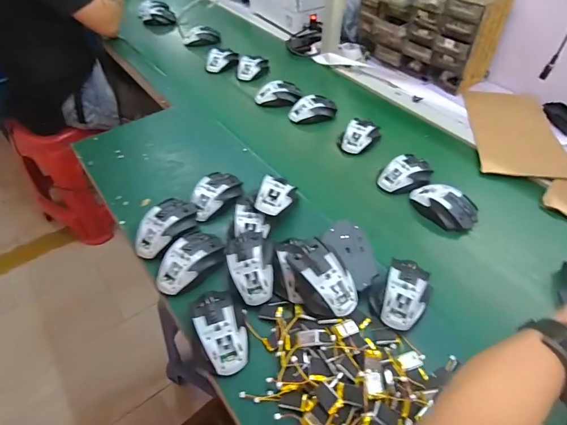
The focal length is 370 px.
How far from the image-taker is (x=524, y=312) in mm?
585

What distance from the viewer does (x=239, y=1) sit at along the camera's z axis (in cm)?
146.6

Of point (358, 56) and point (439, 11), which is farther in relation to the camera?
point (358, 56)

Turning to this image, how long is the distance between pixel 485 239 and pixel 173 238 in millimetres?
536

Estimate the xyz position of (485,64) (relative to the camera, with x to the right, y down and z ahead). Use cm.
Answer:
(54.5, -40.0, 99.2)

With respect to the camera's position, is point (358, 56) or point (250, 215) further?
point (358, 56)

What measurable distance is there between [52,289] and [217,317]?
145.0cm

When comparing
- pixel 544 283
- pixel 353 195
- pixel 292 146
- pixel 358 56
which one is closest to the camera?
pixel 544 283

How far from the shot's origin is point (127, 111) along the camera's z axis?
1.330 m

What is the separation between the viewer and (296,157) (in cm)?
81.8

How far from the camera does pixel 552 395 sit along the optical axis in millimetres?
321

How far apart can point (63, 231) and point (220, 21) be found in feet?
3.896

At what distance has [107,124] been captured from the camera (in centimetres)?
132.5

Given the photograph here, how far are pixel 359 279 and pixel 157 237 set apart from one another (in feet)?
1.059

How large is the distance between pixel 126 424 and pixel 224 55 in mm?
1156

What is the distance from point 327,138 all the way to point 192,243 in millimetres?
422

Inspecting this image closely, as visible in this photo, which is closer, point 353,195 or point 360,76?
point 353,195

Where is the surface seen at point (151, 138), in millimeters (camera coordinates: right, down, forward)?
(-300, -170, 842)

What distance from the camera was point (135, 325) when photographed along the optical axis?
122.9 cm

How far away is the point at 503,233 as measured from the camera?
0.646 m

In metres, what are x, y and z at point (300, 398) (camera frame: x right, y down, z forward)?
(0.020, 0.221, 0.439)

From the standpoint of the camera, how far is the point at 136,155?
31.52 inches

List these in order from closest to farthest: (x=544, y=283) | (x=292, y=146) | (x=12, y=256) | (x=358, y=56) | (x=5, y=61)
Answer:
1. (x=544, y=283)
2. (x=292, y=146)
3. (x=358, y=56)
4. (x=5, y=61)
5. (x=12, y=256)
